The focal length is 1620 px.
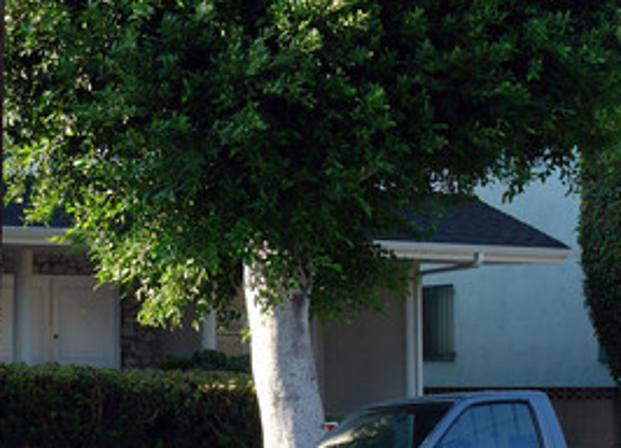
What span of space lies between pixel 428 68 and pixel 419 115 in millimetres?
425

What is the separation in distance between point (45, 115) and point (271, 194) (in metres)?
2.29

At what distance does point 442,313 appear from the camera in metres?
30.7

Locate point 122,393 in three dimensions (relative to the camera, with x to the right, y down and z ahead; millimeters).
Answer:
(-2295, 2070, 19694)

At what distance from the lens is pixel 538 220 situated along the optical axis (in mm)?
30365

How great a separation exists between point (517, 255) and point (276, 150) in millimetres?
11759

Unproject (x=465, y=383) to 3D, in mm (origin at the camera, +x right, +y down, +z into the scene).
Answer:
(2826, 2928, 29928)

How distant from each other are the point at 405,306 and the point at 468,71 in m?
12.9

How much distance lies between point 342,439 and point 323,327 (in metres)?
14.7

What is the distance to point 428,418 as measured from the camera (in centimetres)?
1217

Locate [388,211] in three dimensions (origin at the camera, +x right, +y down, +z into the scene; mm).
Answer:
(693, -112, 14646)

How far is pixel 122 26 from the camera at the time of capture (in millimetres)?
13209

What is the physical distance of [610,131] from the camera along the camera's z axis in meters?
14.7

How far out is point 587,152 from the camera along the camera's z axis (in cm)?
1504

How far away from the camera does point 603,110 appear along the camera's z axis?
559 inches

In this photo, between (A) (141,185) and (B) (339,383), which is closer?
(A) (141,185)

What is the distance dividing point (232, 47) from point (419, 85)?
5.30ft

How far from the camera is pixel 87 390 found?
1939 cm

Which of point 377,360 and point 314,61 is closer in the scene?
point 314,61

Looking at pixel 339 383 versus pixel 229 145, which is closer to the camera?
pixel 229 145

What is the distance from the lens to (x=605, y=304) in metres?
24.6
